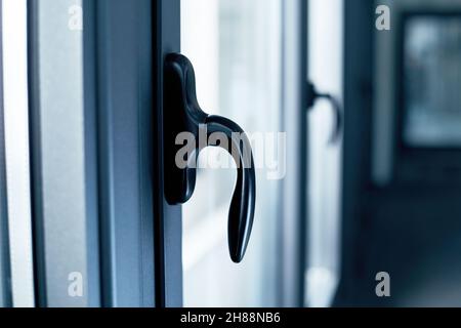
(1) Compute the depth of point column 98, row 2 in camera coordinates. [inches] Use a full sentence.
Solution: Point column 98, row 2 is at a depth of 23.3 inches.
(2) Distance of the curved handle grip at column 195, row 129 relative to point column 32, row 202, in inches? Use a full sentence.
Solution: The Euclidean distance from point column 32, row 202 to the curved handle grip at column 195, row 129 measures 5.3 inches.
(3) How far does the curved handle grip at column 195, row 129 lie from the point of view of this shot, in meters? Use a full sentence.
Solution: The distance between the lens and the curved handle grip at column 195, row 129 is 0.648 meters.
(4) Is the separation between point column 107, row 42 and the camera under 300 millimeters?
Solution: No.
